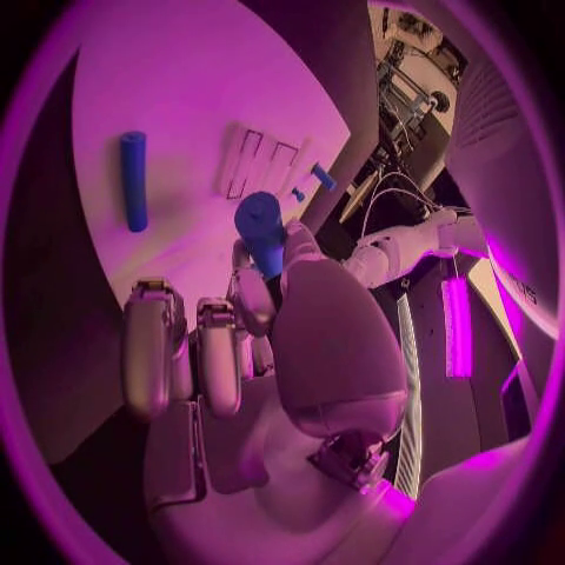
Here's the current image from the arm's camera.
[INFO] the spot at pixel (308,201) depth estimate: 356mm
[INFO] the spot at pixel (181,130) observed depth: 73mm
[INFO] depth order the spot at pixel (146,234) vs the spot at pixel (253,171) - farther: the spot at pixel (253,171)
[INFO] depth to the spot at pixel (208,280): 233mm
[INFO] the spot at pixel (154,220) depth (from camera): 100mm
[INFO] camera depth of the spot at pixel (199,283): 215mm
